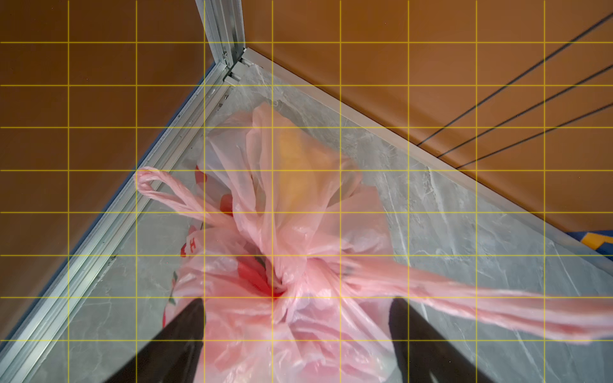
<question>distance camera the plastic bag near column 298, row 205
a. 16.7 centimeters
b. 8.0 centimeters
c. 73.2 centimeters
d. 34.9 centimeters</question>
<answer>a</answer>
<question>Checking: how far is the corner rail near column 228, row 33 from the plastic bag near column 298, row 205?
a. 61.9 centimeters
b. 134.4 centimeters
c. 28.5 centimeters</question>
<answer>c</answer>
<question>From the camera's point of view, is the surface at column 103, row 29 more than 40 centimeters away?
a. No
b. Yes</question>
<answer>a</answer>
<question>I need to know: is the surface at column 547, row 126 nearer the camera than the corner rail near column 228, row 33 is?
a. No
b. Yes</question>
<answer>b</answer>
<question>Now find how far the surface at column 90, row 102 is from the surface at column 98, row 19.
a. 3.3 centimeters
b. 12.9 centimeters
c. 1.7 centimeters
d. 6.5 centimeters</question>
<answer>d</answer>
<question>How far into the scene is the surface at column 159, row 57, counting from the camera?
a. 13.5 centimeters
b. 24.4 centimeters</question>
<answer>b</answer>
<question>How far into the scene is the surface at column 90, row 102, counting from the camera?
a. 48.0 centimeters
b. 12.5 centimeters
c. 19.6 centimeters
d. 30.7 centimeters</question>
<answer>c</answer>
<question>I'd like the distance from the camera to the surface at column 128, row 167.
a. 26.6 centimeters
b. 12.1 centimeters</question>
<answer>a</answer>
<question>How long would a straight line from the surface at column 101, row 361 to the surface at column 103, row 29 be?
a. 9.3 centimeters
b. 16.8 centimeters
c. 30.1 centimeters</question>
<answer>c</answer>
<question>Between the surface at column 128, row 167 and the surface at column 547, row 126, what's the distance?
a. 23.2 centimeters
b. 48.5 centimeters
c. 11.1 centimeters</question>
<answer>b</answer>
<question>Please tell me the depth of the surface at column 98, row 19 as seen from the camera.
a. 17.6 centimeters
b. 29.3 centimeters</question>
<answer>a</answer>
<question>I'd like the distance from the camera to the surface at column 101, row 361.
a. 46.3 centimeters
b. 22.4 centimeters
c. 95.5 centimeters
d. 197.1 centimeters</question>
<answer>b</answer>
